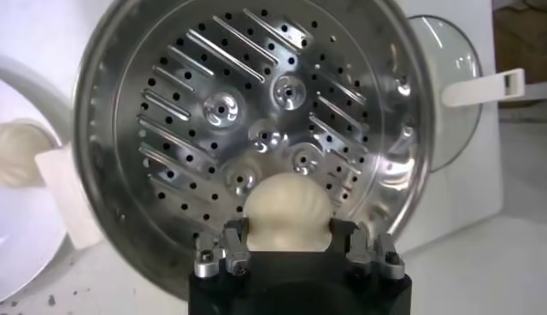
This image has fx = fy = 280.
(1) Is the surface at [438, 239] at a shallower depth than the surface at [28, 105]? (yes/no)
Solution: no
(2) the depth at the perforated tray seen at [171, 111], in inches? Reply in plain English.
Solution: Relative to the camera, the perforated tray seen at [171, 111] sits at a depth of 10.6 inches.
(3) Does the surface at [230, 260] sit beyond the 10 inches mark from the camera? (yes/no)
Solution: no
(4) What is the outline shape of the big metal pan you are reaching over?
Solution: Round
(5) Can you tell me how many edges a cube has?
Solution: Twelve edges
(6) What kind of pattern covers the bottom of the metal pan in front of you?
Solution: Small holes and raised ridges
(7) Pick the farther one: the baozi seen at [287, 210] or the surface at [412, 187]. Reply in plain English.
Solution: Comparing the baozi seen at [287, 210] with the surface at [412, 187], the object at greater depth is the surface at [412, 187].
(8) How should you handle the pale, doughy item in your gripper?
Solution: Hold it gently so that it doesn't get squashed.
